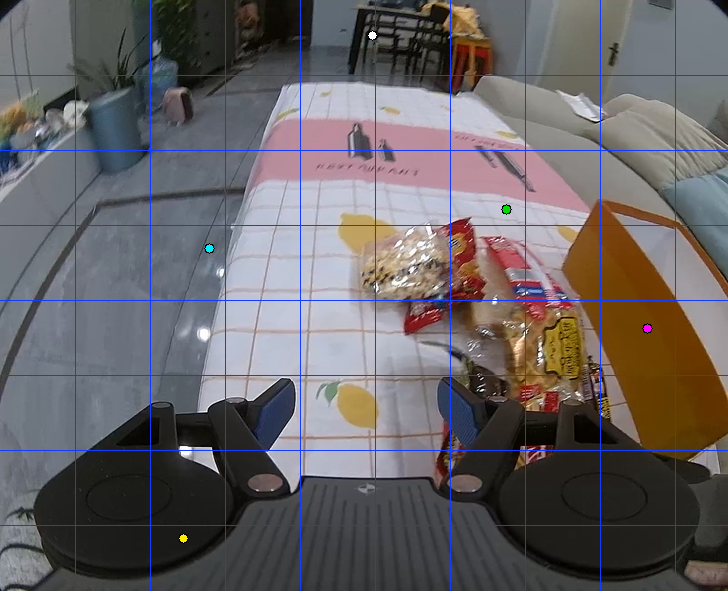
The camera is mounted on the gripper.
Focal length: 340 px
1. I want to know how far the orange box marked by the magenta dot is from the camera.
about 23.5 centimeters
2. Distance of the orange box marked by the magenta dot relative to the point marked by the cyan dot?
about 100.8 centimeters
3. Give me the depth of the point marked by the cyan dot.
about 91.7 centimeters
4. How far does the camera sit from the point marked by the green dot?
about 45.7 centimeters
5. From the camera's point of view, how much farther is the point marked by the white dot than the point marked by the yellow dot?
about 288.7 centimeters
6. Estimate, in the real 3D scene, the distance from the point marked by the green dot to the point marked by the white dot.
about 378.7 centimeters
